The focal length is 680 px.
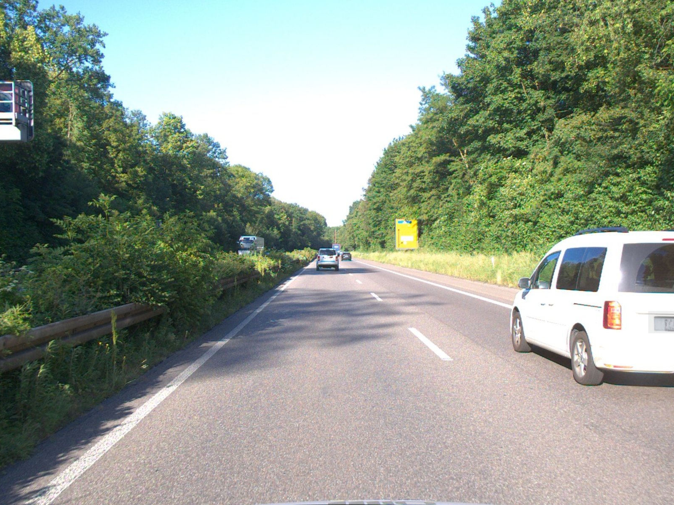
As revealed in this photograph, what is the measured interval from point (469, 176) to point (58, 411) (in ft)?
187

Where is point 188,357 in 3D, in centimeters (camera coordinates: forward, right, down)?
(987, -215, 145)

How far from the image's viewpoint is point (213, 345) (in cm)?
1105

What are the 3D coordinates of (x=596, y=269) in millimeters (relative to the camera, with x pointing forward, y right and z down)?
(8042, 3083, 198)

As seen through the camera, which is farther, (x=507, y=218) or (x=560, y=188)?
(x=507, y=218)

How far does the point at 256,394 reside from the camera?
290 inches

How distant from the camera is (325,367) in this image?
30.1 feet

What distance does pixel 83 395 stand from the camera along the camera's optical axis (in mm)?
6726

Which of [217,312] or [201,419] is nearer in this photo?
[201,419]

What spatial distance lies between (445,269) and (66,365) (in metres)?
42.9

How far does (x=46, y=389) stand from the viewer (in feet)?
19.6

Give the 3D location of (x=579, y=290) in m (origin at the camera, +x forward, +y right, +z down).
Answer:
(8.13, 2.92, 0.43)

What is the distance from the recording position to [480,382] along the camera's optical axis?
319 inches

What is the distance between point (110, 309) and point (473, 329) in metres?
7.38

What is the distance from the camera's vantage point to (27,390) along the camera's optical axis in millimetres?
5993

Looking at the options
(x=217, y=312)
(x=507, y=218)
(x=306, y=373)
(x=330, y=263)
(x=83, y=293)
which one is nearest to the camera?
(x=83, y=293)

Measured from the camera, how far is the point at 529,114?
48045 mm

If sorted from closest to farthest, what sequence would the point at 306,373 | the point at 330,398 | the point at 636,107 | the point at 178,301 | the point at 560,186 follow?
the point at 330,398 → the point at 306,373 → the point at 178,301 → the point at 636,107 → the point at 560,186

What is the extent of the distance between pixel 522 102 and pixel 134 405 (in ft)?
147

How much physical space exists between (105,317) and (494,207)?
138ft

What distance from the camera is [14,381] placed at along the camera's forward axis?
5948 millimetres

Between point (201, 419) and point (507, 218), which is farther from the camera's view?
point (507, 218)

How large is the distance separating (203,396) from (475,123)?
151 ft
